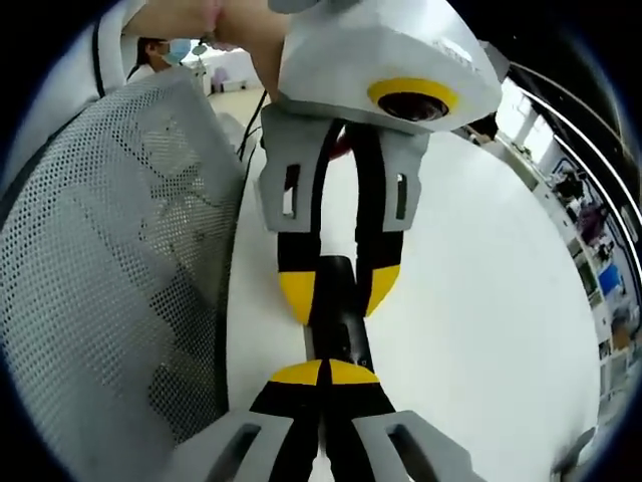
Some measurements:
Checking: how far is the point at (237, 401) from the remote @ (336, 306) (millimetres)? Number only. 99
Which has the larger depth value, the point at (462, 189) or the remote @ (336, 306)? point at (462, 189)
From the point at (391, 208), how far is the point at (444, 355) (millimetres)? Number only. 138
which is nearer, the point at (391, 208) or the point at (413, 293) point at (391, 208)
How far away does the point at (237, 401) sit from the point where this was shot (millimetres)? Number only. 108
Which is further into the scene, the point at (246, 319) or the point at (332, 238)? point at (332, 238)
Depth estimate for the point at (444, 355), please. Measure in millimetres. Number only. 149
